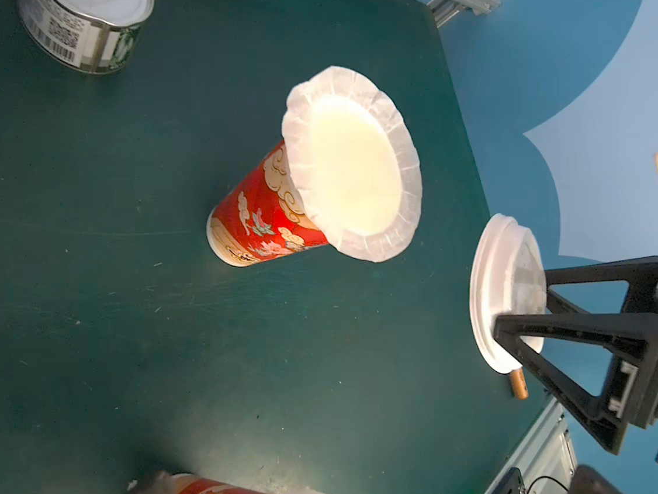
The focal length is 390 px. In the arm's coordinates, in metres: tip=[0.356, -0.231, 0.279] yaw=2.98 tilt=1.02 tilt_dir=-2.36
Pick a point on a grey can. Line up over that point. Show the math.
Grey can: pixel (83, 6)
Where the gripper would land: (117, 410)
Error right in the picture ≈ -0.071 m
Error up in the picture ≈ 0.241 m
Picture right, in the arm's axes = (cos(yaw), sin(yaw)) = (cos(2.98), sin(2.98)) = (-0.987, 0.161)
Picture up, in the arm's axes = (-sin(yaw), cos(yaw)) = (-0.161, -0.987)
Move = error right · picture right + error up · picture up = -0.071 · (-0.987, 0.161) + 0.241 · (-0.161, -0.987) = (0.031, -0.249) m
Goal = tip + move = (0.356, -0.231) + (0.031, -0.249) = (0.387, -0.480) m
Length of the move = √(0.031² + (-0.249)²) = 0.251 m
Lined up before the move (within 0.02 m)? 0.251 ≥ 0.02, so no
